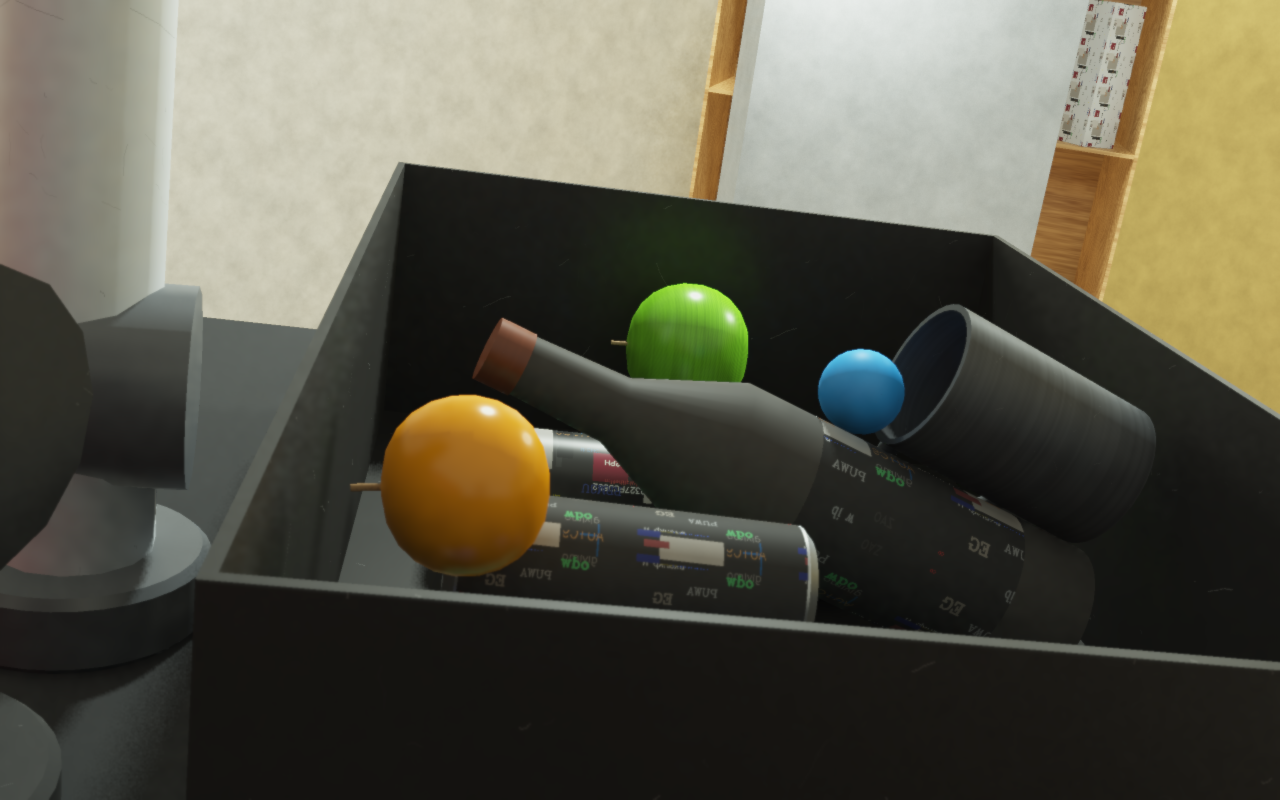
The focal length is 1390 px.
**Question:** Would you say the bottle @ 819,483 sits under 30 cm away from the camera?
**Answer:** no

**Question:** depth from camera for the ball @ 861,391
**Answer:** Somewhere near 63 cm.

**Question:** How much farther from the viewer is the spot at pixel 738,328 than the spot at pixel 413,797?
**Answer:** About 50 cm further away.

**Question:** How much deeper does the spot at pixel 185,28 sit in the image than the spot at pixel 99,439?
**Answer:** Approximately 245 cm.

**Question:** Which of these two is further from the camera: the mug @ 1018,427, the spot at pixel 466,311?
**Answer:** The spot at pixel 466,311 is the more distant one.

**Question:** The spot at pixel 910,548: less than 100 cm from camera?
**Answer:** yes

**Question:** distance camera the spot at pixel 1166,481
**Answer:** 67 cm.

